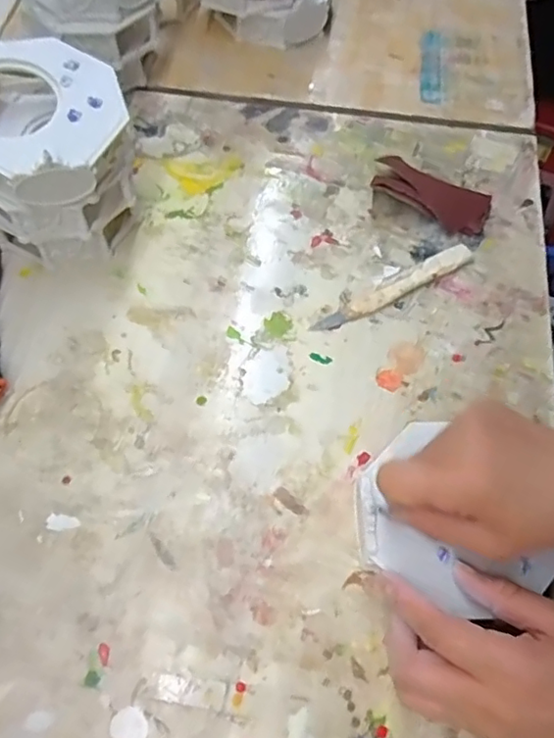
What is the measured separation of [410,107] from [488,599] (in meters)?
0.454

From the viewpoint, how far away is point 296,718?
1.034ft

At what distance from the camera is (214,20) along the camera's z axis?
61.9 cm

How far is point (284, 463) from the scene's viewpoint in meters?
0.388

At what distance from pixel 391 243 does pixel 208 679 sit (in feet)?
1.148

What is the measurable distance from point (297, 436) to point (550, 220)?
0.978 m

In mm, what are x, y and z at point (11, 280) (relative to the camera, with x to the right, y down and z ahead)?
(-208, -69, 453)

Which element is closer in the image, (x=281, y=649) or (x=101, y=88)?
(x=281, y=649)

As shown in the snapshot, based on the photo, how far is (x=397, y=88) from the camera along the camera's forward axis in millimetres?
579

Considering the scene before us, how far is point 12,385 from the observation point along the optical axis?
409mm

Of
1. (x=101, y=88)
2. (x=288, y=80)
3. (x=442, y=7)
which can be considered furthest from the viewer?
(x=442, y=7)

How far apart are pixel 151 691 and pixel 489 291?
370 mm

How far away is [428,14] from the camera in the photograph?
645 mm

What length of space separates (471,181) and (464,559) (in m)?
0.346

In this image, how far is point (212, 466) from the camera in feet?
1.267

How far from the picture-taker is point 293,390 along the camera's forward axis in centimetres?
41.7

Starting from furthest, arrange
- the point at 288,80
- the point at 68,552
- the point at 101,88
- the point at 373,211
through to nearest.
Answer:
the point at 288,80 > the point at 373,211 > the point at 101,88 > the point at 68,552

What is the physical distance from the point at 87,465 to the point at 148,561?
0.078 meters

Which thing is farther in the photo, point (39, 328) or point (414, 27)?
point (414, 27)

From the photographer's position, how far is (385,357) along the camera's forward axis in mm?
432

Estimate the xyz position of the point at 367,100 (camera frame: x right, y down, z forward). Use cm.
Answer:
(8.7, -25.9, 57.2)

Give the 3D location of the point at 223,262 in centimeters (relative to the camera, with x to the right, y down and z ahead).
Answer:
(-4.4, -8.6, 47.1)

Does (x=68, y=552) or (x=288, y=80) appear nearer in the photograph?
(x=68, y=552)
